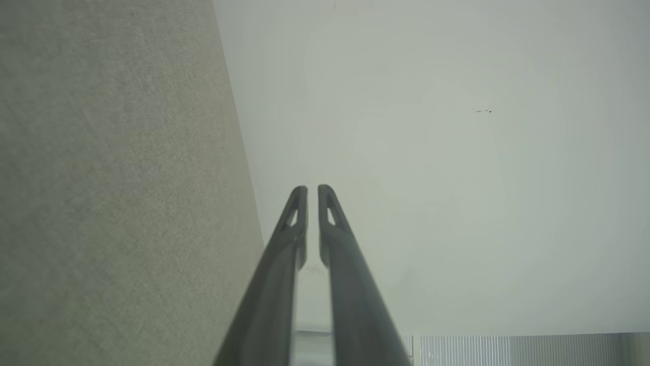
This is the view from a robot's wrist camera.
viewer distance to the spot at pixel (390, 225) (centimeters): 78.0
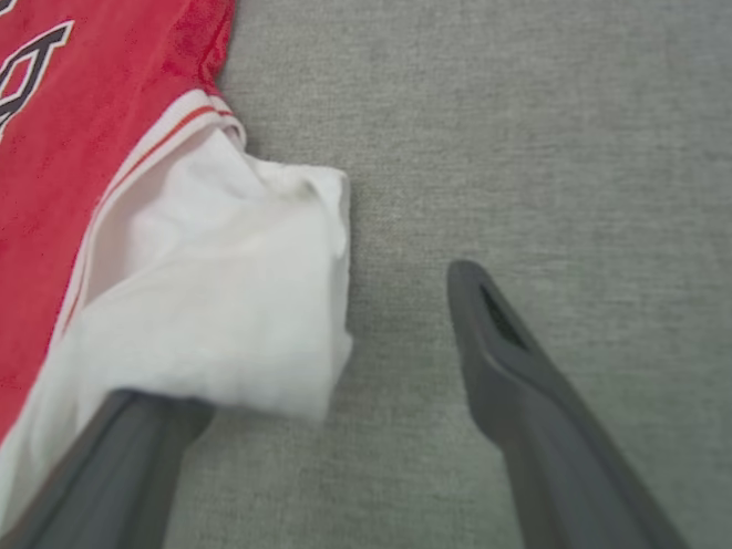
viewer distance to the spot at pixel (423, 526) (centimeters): 12.9
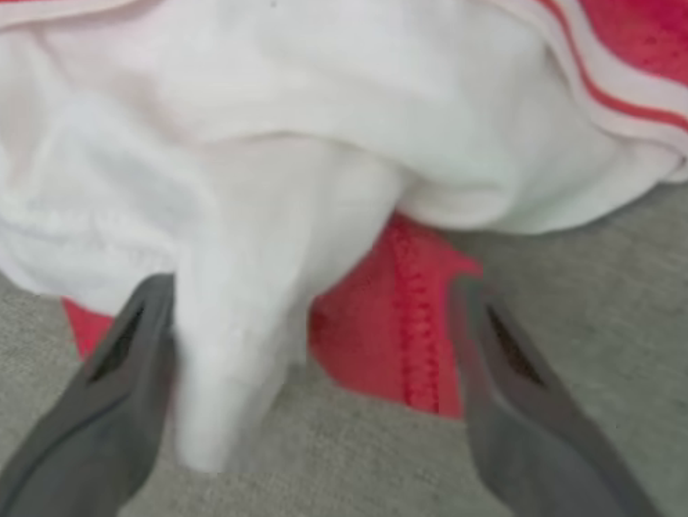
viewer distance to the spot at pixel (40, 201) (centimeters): 10.6
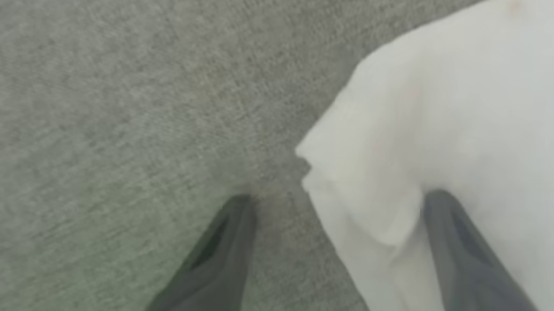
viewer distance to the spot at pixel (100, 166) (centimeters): 11.0
